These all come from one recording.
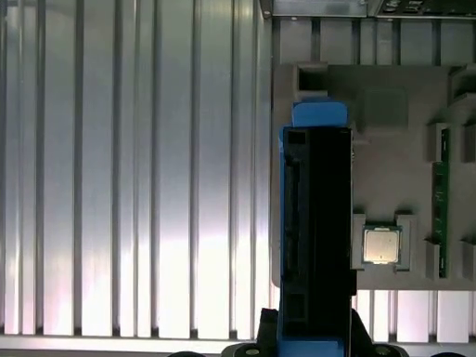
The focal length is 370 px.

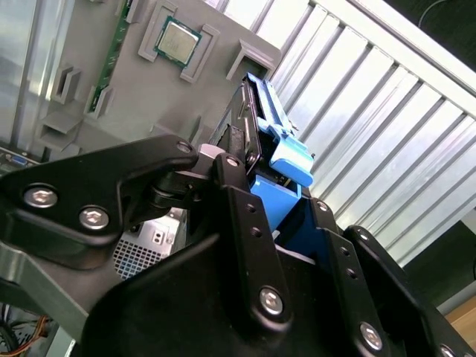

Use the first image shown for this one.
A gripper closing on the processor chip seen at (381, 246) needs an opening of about 3.3cm.
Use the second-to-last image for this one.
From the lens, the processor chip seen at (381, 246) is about 34.3cm away.
